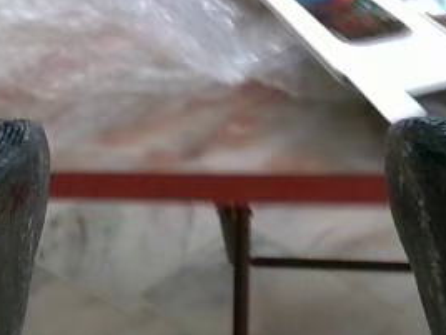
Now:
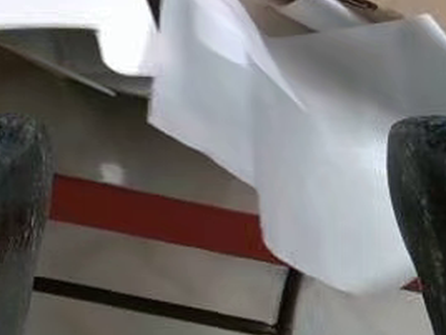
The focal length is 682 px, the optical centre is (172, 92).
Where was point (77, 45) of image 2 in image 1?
out of view
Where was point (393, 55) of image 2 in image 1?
out of view
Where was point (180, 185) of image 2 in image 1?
out of view
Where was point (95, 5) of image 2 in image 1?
out of view
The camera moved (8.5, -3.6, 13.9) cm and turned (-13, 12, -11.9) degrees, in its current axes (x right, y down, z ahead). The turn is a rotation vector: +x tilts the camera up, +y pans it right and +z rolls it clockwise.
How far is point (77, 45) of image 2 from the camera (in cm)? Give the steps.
Match in image 1: out of view, so can't triangulate
Estimated depth ≈ 17.0 cm
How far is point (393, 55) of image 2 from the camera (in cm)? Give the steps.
Match in image 1: out of view, so can't triangulate
Estimated depth ≈ 20.9 cm
